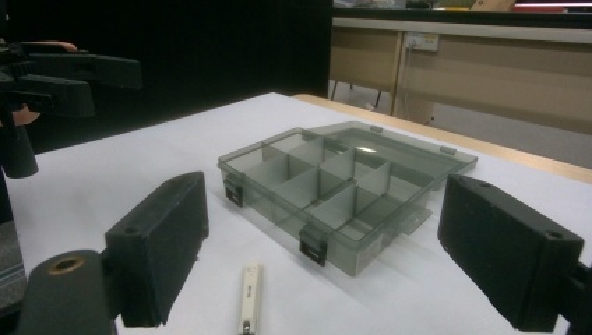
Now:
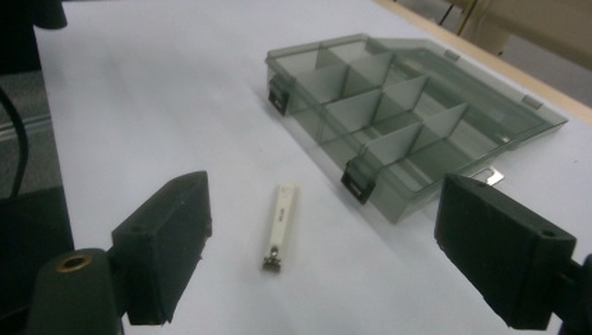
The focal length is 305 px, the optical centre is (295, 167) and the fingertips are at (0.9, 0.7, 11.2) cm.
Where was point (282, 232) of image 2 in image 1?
[252, 306]
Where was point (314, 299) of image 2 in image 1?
out of view
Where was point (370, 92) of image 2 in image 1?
[308, 171]
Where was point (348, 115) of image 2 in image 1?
[295, 193]
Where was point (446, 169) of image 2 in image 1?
[382, 217]
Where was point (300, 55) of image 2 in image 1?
[247, 154]
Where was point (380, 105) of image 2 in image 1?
[321, 180]
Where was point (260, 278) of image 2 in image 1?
out of view
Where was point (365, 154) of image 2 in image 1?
[312, 221]
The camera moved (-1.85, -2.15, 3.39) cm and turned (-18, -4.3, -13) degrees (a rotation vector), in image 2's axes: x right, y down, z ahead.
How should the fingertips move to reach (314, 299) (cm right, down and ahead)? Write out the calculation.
Match in image 1: out of view, so can't triangulate
Depth by eye ≈ 18.2 cm
Right of the camera = (x - centre x) * depth / focal length = (314 - 295) * 18.2 / 305 = 1.1 cm
Down from the camera = (y - centre y) * depth / focal length = (299 - 167) * 18.2 / 305 = 7.9 cm
Offset = (right, down, depth) - fingertips = (1.1, 7.9, 18.2) - (0.9, 0.7, 11.2) = (0.2, 7.2, 7.0) cm
Would the fingertips close on that exact spot? no
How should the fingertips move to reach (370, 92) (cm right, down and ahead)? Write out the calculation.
Match in image 1: (308, 171)
Lens distortion: small
Corrected for the turn = (308, 171) rotated by (18, 4.3, 13) degrees = (342, 79)
Shift in x = 342 - 370 = -28 px
Pixels from centre = 342 - 295 = 47 px
Depth = (focal length * move right - pixels from centre * move ahead) / shift = (305 * (-1.85) - 47 * 3.39) / (-28) = (-564.25 - 159.33) / (-28) = -723.58 / (-28) = 25.8 cm
Right of the camera = (x - centre x) * depth / focal length = (370 - 295) * 25.8 / 305 = 6.3 cm
Down from the camera = (y - centre y) * depth / focal length = (92 - 167) * 25.8 / 305 = -6.3 cm
Offset = (right, down, depth) - fingertips = (6.3, -6.3, 25.8) - (0.9, 0.7, 11.2) = (5.4, -7.0, 14.6) cm
Would the fingertips close on that exact spot? no
